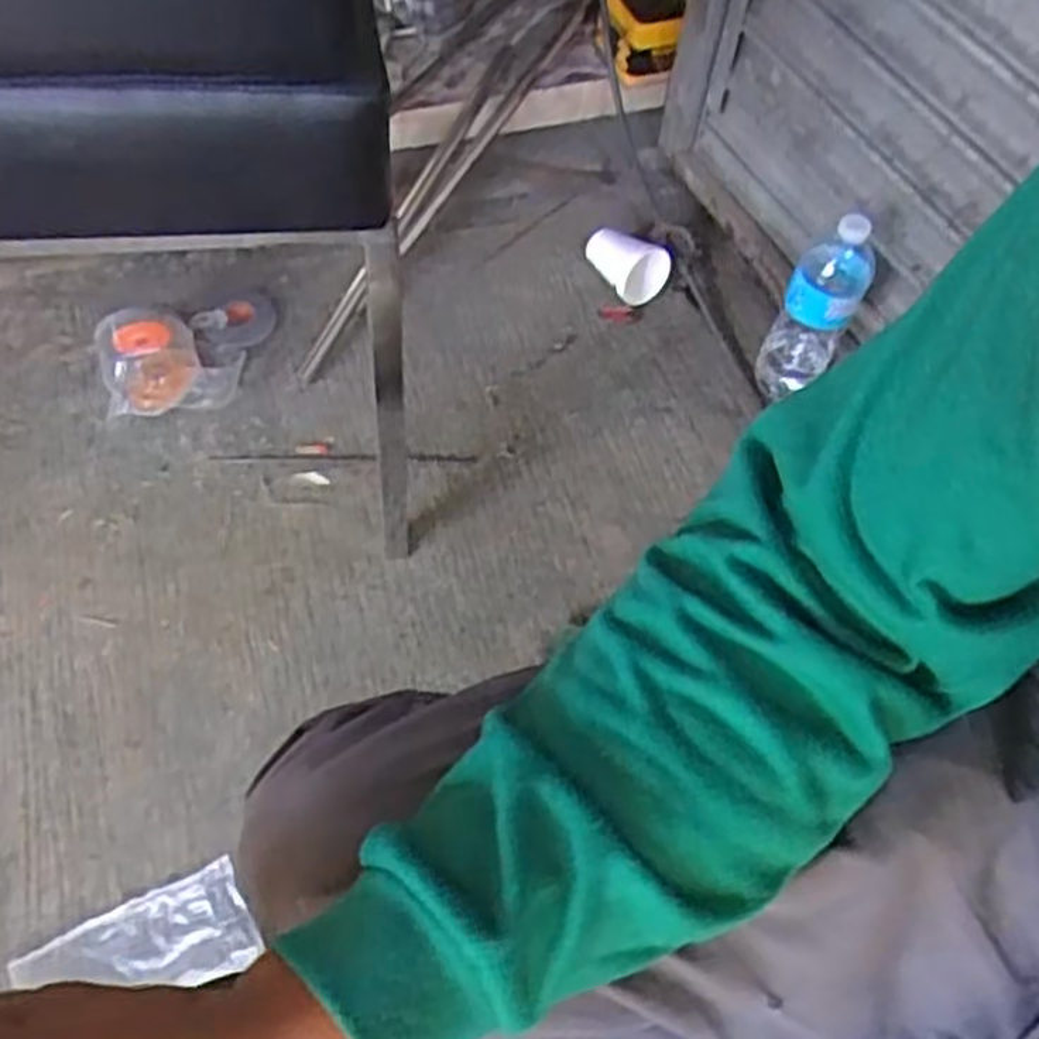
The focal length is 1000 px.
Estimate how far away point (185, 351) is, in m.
1.104
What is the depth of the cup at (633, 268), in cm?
128.0
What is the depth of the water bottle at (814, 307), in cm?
113.5
